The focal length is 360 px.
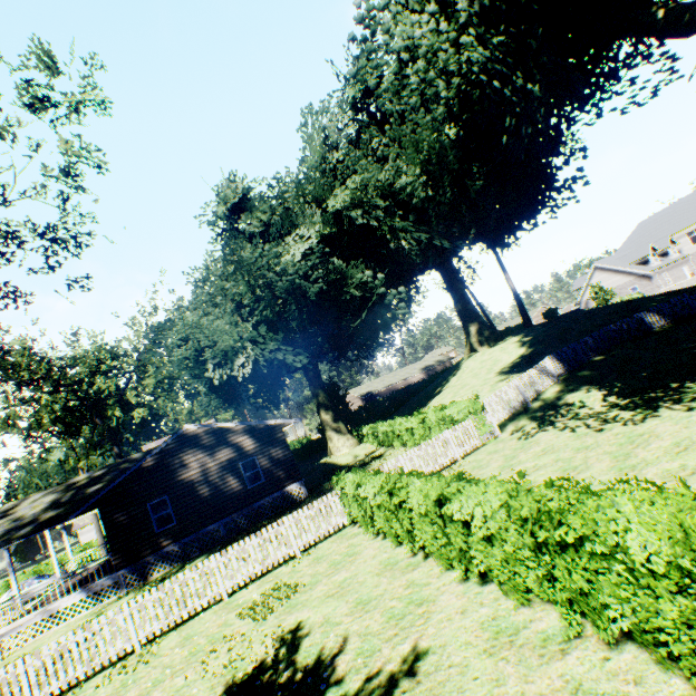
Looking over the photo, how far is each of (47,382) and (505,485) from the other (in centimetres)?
4011

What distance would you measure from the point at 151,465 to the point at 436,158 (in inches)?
1010

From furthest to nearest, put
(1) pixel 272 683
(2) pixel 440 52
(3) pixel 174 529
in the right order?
1. (3) pixel 174 529
2. (2) pixel 440 52
3. (1) pixel 272 683

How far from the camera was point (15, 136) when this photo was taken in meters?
11.7

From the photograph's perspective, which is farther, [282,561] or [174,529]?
[174,529]

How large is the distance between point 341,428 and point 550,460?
74.6 ft

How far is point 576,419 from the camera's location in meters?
14.1

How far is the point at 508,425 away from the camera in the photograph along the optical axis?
17.2 metres

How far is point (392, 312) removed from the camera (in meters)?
26.3

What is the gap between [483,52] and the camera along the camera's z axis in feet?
36.2

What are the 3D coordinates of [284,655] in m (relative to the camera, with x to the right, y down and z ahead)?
(-1.27, 6.14, 7.18)

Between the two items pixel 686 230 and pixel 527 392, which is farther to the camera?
pixel 686 230

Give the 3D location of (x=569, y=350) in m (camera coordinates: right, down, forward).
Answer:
(11.95, 0.13, 19.37)

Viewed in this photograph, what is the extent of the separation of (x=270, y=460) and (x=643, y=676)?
64.6 feet

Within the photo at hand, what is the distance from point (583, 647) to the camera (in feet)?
15.2

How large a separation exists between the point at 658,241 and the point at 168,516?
221 feet

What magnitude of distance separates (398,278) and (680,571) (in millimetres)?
33450

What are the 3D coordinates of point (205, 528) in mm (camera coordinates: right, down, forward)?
(-7800, 9842, 19568)

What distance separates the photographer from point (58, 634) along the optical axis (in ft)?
51.3

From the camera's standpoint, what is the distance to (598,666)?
4326 mm

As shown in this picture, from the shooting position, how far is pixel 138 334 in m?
38.5

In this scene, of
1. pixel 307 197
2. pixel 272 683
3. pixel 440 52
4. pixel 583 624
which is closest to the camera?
pixel 583 624

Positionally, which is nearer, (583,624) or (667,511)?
(667,511)
